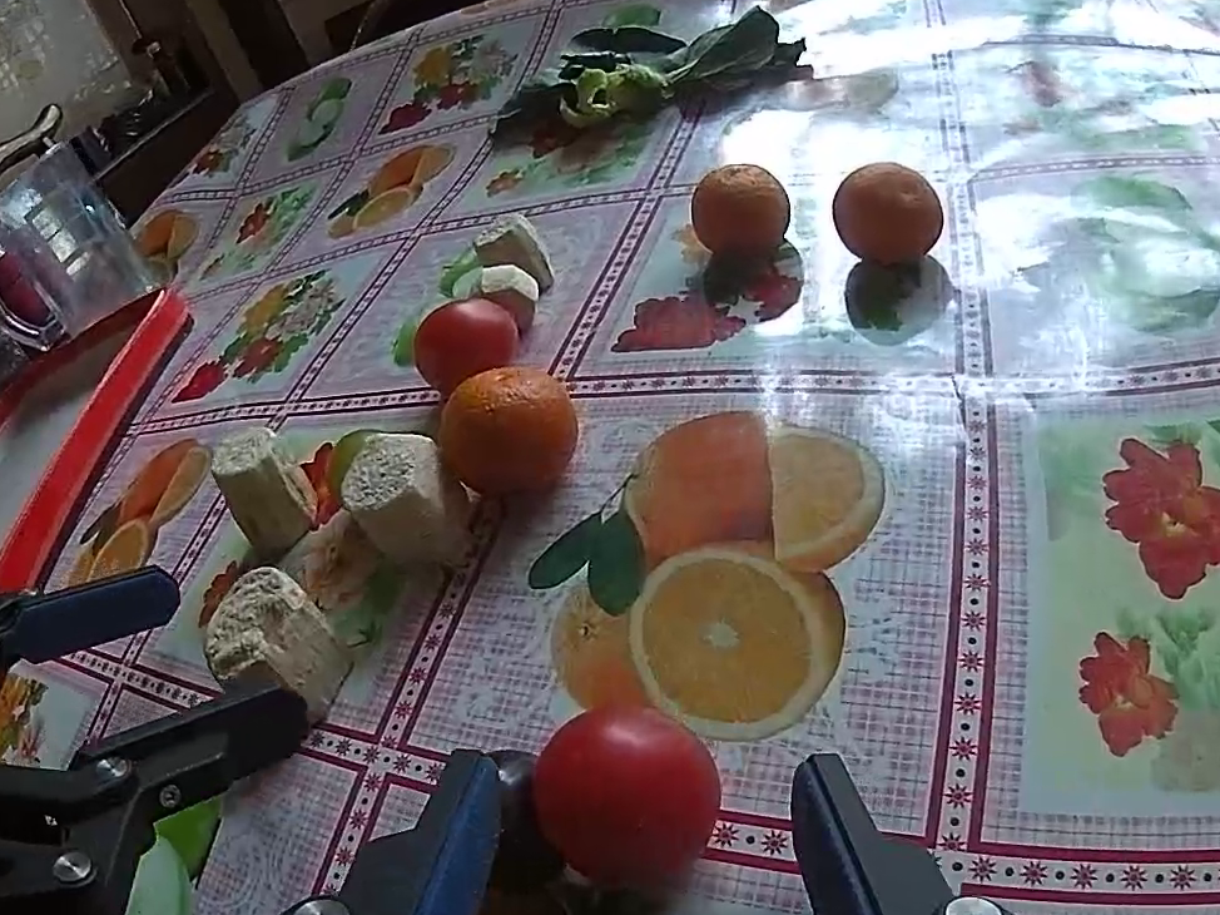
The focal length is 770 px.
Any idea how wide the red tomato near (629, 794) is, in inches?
Just about 1.3 in.
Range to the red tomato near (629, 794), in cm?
It's 12.2 cm away.
